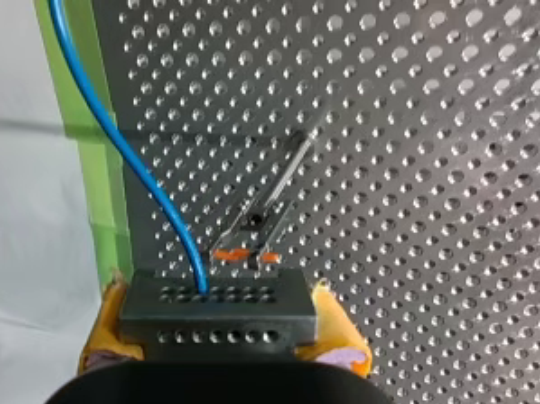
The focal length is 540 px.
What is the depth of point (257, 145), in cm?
40.4
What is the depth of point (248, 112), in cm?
39.6
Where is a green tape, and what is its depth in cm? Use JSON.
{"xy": [98, 181], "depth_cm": 47.3}
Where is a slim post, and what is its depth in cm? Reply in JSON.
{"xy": [260, 211], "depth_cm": 29.2}
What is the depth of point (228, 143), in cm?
41.2
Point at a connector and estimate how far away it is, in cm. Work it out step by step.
Location: (221, 303)
Edges: (120, 314), (315, 314)
Size in the image = 315 - 120 = 195 px
True size ~ 4.1 cm
Distance from the camera = focal length * true size / size in the image = 540 * 4.1 / 195 = 11.4 cm
